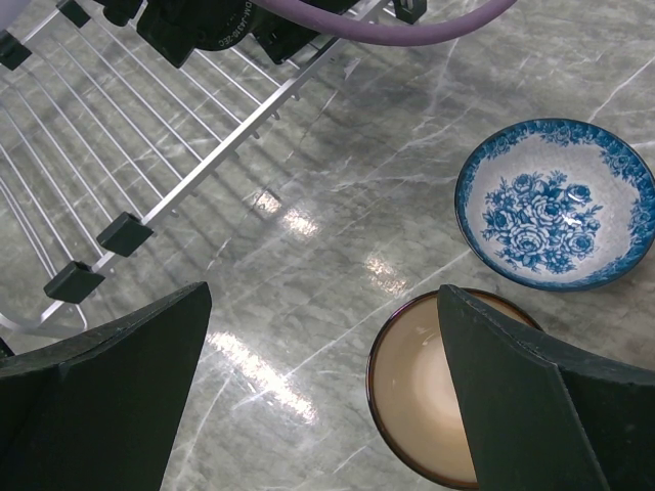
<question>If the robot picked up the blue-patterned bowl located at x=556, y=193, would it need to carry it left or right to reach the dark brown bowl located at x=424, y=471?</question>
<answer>Left.</answer>
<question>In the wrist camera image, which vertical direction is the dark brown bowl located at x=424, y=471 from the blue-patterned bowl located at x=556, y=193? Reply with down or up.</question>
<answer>Down.</answer>
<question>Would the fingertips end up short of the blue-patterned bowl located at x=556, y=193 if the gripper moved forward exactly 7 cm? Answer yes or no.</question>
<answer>Yes.</answer>
